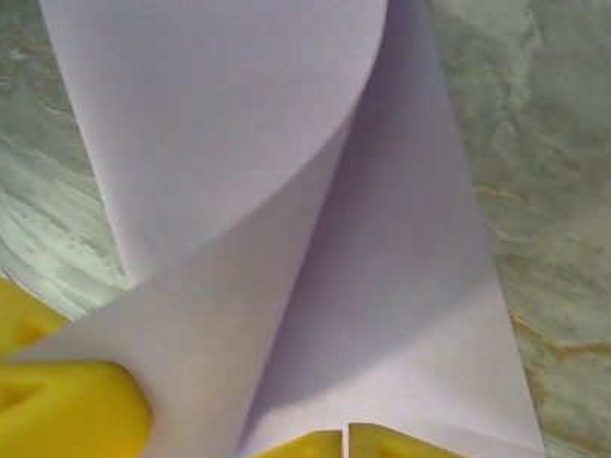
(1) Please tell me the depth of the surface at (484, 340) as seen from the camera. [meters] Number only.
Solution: 0.097
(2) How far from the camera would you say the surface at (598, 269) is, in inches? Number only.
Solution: 3.2
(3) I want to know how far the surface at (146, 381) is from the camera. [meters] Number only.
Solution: 0.092
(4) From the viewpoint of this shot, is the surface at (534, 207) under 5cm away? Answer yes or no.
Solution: No.
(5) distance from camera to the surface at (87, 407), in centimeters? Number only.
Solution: 8.2
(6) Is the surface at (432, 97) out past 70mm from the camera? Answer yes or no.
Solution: Yes.
